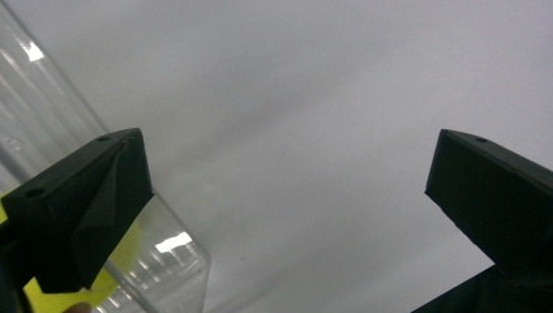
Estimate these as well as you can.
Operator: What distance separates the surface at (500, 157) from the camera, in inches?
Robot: 2.7in
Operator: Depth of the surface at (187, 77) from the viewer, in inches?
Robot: 6.3in
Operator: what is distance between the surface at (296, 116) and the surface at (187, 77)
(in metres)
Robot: 0.067m
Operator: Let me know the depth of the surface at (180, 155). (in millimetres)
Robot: 169mm
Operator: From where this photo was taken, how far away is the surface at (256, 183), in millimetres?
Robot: 179mm
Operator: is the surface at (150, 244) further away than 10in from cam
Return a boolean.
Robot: false
